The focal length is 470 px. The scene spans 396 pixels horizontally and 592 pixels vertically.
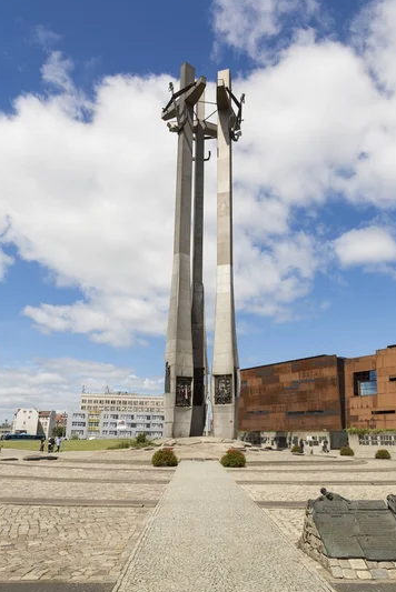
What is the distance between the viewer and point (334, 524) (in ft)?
22.0

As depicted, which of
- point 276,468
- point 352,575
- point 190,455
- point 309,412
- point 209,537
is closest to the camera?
point 352,575

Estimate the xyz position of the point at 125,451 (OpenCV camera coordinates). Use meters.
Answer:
(-4.70, 10.06, 30.35)

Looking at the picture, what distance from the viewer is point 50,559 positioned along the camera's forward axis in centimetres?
692

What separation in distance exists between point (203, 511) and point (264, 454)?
20.8m

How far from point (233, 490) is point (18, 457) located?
2066 centimetres

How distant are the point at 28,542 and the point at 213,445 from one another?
2577 centimetres

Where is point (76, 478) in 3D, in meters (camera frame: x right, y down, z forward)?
(-4.68, 7.01, 18.05)

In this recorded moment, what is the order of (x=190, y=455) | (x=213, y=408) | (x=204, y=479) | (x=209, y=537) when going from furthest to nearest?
(x=213, y=408)
(x=190, y=455)
(x=204, y=479)
(x=209, y=537)

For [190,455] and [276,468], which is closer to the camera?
[276,468]

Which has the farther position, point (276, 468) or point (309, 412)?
point (309, 412)

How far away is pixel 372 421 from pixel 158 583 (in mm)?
48526

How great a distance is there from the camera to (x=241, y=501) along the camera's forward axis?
1185 cm

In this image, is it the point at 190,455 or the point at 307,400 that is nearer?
the point at 190,455

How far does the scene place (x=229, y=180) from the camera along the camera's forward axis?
43.0 meters

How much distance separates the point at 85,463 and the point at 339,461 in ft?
47.2

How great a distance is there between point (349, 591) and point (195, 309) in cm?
3857

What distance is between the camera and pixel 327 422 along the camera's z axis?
53721mm

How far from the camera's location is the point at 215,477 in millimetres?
17755

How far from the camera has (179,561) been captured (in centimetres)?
645

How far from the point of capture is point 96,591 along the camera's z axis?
18.0 feet

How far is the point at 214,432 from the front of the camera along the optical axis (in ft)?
124

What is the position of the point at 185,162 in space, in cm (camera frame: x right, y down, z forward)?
(-114, -1198, 4235)
